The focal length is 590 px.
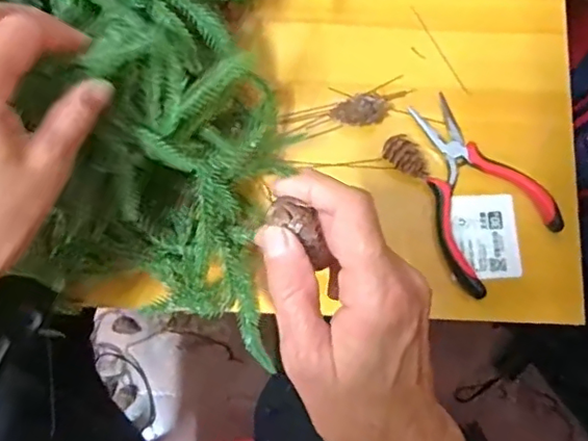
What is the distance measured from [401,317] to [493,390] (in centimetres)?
72.7

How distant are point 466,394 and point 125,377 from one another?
51.4cm

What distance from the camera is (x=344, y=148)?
42.7 centimetres

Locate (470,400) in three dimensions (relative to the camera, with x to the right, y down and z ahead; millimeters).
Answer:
(269, 275, 890)

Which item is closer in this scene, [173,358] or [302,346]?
[302,346]

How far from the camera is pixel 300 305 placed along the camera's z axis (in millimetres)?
250

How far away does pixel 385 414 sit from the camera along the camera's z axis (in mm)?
248

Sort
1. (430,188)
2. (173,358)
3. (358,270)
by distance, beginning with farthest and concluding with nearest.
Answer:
(173,358) > (430,188) > (358,270)

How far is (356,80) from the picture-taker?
443 millimetres

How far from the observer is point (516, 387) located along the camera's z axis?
2.895ft

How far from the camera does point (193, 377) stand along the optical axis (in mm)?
883

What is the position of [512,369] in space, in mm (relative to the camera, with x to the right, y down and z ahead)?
(331, 226, 883)

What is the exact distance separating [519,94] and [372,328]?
27.1 cm

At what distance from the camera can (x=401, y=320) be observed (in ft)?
0.806

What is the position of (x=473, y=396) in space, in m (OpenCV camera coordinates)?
(0.272, 0.268, 0.891)

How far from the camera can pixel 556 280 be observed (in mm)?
403

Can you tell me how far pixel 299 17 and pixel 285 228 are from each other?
25.6cm

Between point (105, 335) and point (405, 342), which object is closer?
point (405, 342)

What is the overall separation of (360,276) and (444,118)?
0.738 feet

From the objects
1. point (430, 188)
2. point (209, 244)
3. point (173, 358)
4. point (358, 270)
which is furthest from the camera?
point (173, 358)

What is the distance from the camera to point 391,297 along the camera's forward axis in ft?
0.789

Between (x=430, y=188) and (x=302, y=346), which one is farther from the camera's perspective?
(x=430, y=188)

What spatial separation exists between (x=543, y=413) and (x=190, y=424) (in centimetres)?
52.3
